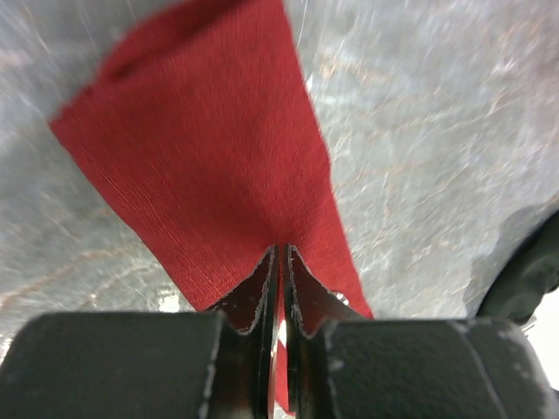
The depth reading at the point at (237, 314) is 8 cm.
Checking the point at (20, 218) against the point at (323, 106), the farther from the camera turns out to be the point at (323, 106).
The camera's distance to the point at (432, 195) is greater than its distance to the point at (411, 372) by 23 cm.
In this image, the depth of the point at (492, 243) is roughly 38 cm.
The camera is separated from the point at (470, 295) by 41 cm.
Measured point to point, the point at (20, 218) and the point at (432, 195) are 26 cm apart.
